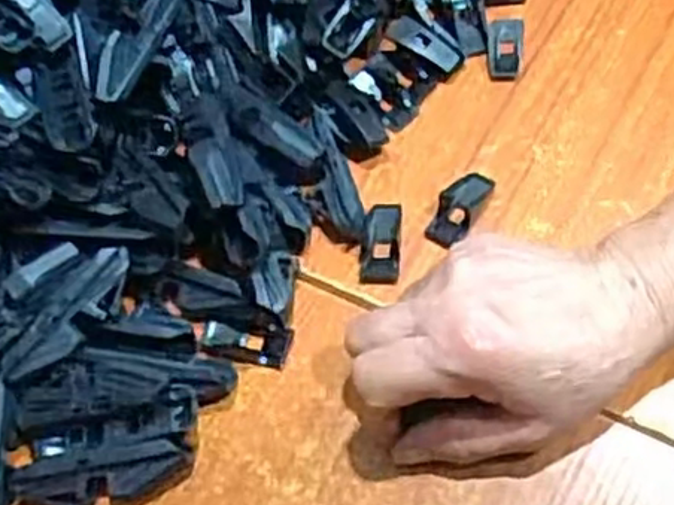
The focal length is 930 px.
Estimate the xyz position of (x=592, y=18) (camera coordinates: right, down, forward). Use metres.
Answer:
(0.144, -0.132, 0.502)

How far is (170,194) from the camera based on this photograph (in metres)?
0.438

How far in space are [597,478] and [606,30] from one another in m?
0.253

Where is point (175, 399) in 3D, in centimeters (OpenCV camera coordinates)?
(-6.8, 6.3, 41.5)

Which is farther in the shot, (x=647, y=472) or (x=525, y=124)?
(x=525, y=124)

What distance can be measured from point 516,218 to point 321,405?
128mm

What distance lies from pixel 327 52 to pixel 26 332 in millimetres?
205

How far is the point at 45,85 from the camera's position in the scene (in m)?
0.470

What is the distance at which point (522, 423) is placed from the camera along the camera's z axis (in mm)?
361

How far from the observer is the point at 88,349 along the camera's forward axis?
42.8 cm

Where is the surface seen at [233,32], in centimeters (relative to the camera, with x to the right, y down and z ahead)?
(-5.5, -11.9, 50.5)

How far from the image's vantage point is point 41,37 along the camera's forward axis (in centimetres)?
46.4

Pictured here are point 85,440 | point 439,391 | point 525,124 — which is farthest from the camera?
point 525,124

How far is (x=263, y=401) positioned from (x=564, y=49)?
9.69 inches

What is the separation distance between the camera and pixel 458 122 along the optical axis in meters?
0.480

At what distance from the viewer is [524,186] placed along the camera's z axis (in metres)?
0.449

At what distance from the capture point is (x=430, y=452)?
0.382 m

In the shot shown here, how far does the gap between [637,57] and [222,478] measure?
0.983ft

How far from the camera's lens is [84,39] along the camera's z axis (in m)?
0.468

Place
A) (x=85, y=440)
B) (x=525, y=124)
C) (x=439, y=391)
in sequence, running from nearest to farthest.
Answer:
(x=439, y=391)
(x=85, y=440)
(x=525, y=124)

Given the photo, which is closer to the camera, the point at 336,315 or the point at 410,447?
the point at 410,447

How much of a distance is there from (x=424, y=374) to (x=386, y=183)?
143 mm

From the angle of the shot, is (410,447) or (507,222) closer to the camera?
(410,447)
